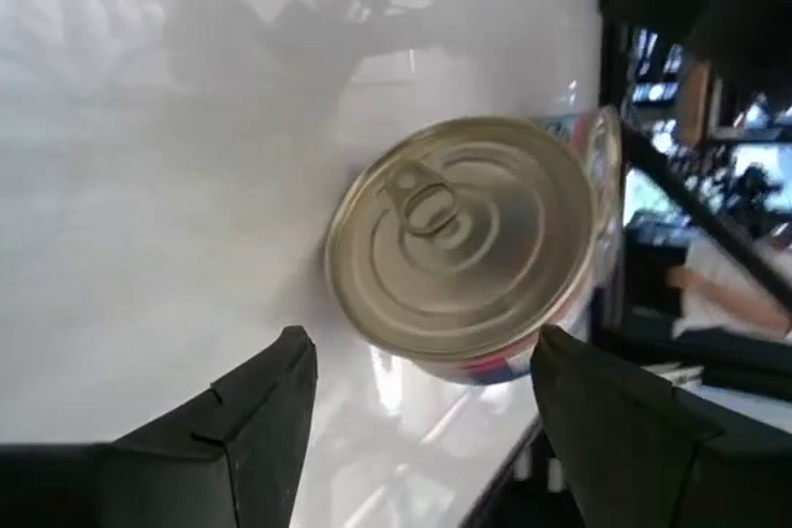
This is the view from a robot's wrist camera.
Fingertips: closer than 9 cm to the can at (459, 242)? yes
